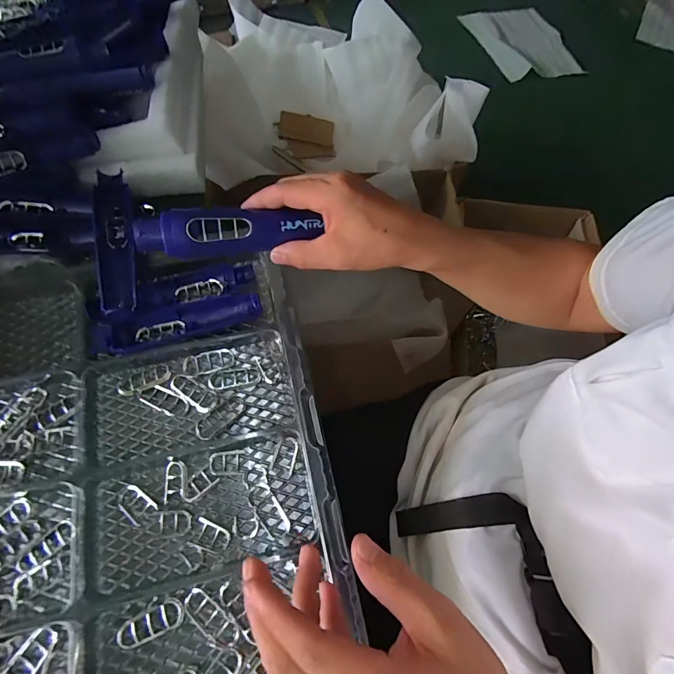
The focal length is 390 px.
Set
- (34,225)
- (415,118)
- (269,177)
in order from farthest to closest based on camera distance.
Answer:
(415,118), (269,177), (34,225)

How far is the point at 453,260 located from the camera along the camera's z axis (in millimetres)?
336

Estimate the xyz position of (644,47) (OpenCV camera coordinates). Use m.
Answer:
(1.421, -1.336, 1.809)

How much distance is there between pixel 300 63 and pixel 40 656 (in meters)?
1.244

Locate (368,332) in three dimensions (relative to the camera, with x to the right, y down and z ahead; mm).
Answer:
(75, -11, 925)

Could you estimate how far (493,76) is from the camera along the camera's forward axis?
190.0 centimetres

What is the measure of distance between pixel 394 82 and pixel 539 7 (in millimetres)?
1401

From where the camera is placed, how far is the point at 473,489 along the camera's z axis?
0.356m

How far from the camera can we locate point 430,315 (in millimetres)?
916

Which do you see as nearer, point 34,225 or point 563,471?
point 563,471

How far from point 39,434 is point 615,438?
1.573ft

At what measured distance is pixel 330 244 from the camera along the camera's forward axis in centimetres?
31.7

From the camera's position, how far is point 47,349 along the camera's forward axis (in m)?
0.417

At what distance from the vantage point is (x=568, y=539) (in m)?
0.268

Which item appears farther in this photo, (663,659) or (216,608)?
(216,608)

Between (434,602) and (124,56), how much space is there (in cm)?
60.6

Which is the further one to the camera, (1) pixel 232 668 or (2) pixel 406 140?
(2) pixel 406 140

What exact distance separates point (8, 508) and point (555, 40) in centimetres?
243.5

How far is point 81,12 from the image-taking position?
0.487 m

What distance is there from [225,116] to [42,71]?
0.518m

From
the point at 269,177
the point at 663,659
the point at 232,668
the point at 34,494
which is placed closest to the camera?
the point at 663,659

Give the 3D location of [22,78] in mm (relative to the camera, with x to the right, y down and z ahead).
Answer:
(-349, -286, 433)

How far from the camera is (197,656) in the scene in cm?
31.1
